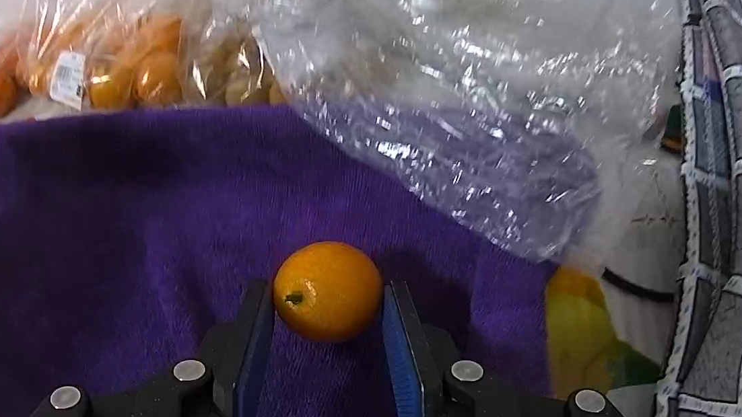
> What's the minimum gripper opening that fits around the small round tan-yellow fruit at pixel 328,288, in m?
0.031 m
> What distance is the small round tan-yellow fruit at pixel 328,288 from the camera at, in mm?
110 mm
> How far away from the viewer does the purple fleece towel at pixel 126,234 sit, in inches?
7.0 in
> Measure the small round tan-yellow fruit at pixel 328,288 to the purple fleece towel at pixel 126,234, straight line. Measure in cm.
11.5 cm
